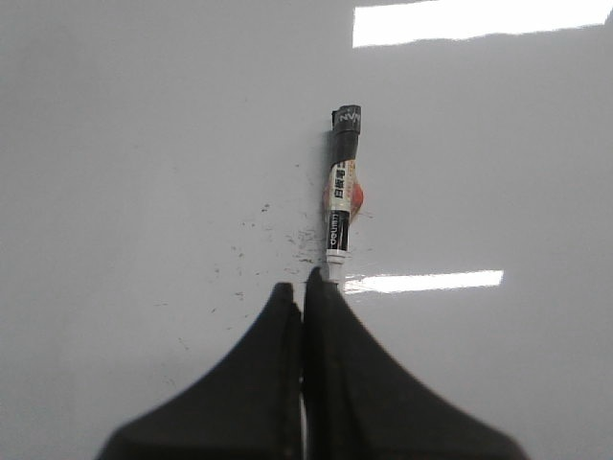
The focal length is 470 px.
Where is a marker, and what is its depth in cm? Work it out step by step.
Location: (346, 119)
Edge pixels: (329, 193), (353, 194)
Size in pixels = √((353 - 329)² + (194 - 193)²) = 24 px
Real size ≈ 1.7 cm
Depth = focal length × real size / size in pixels = 470 × 1.7 / 24 = 33.3 cm
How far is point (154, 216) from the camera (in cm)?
35.7
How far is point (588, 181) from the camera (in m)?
0.357
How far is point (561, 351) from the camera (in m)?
0.331
